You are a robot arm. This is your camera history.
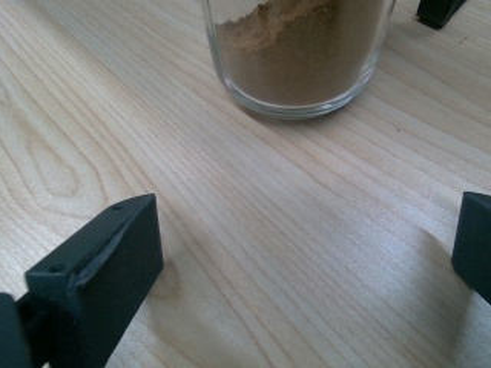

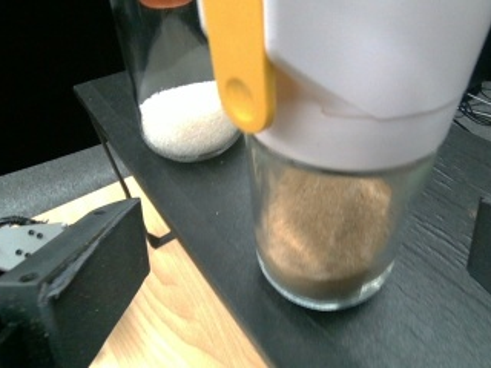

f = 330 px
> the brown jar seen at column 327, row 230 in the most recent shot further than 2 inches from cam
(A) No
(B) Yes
B
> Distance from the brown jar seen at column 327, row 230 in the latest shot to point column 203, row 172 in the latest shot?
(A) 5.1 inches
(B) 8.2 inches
A
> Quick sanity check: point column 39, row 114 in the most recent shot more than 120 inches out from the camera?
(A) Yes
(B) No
B
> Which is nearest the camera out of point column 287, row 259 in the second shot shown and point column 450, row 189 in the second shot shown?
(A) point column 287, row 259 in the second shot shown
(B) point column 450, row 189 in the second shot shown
A
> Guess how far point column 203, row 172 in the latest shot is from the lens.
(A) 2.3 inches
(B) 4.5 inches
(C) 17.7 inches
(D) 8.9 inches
D
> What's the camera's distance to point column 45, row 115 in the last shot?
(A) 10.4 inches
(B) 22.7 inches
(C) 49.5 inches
C
